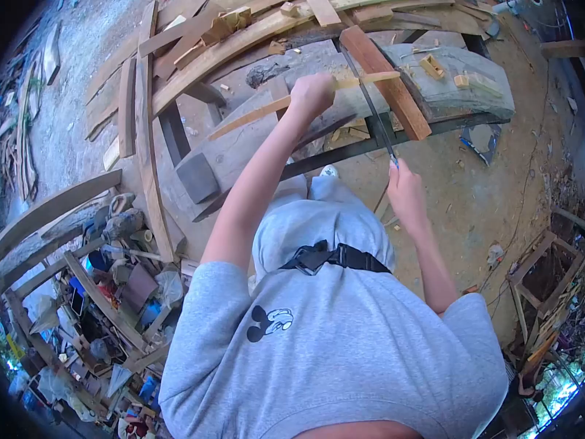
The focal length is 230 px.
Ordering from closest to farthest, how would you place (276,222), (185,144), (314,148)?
1. (276,222)
2. (185,144)
3. (314,148)

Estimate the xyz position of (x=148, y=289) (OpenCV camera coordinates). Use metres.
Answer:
(-0.936, 0.437, 1.186)

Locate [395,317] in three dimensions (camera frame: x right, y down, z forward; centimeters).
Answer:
(10.6, 10.2, 20.0)

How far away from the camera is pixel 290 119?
31.4cm

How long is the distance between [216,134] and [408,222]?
35.5cm

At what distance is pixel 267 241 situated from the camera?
41.2 cm

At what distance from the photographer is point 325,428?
11.2 centimetres

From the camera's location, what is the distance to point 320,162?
1.803 ft

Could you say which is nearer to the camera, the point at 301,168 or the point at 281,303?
the point at 281,303

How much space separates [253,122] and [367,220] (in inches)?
12.28

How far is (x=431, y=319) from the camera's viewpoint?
202 mm

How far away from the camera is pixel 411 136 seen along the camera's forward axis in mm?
417

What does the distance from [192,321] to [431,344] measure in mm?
237

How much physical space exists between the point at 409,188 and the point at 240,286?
0.896 feet

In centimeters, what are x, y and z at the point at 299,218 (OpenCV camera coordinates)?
(1.3, -0.3, 41.8)

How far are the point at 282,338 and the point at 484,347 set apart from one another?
0.736 ft

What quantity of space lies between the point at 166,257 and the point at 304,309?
50.5cm

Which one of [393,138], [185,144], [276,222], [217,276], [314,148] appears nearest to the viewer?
[217,276]

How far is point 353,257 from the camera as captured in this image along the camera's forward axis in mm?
332

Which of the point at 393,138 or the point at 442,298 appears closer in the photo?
the point at 442,298

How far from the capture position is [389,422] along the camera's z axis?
0.345 ft

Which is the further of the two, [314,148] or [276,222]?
[314,148]

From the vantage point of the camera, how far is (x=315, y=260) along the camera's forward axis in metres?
0.33
